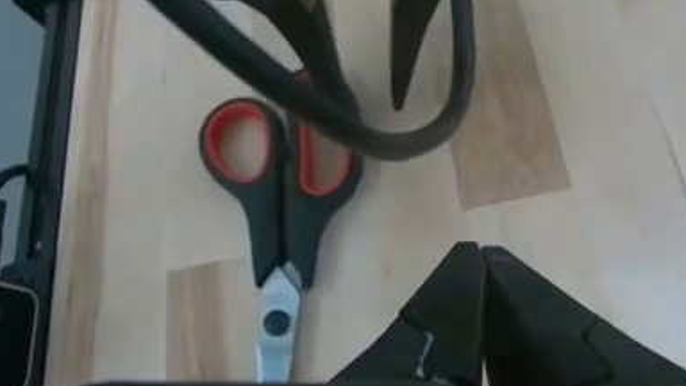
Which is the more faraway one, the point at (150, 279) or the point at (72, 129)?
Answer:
the point at (72, 129)
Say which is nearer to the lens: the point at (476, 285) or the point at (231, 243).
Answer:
the point at (476, 285)
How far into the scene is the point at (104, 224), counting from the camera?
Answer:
282 millimetres
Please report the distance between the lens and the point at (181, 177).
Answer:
280 millimetres
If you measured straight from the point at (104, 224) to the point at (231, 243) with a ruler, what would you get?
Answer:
64 millimetres
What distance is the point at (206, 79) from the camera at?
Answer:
297 millimetres
